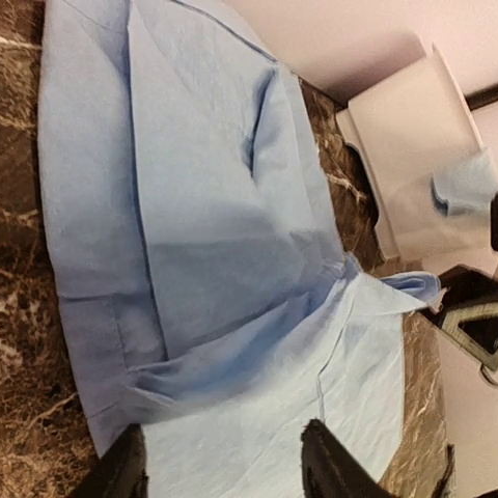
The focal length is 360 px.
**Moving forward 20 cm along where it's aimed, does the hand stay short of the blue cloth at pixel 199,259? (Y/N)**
N.

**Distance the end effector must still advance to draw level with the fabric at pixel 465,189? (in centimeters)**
Around 25 cm forward.

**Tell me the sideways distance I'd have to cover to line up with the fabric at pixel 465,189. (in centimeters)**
About 26 cm to the right, I think.

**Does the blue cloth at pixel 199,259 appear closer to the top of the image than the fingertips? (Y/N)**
Y.

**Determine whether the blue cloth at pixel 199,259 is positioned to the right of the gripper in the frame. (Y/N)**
N.

